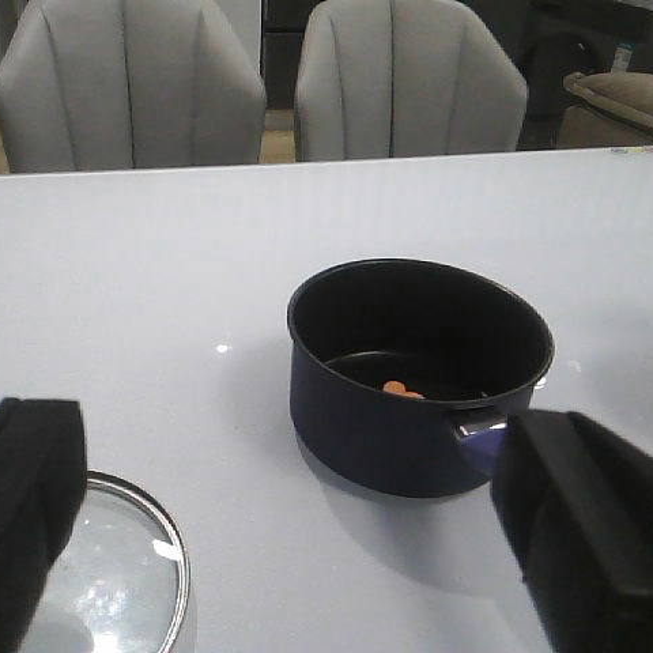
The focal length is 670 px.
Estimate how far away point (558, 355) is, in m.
0.55
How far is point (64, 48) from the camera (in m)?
1.19
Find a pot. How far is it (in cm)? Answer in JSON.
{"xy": [437, 329], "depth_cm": 50.7}
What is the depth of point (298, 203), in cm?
81.5
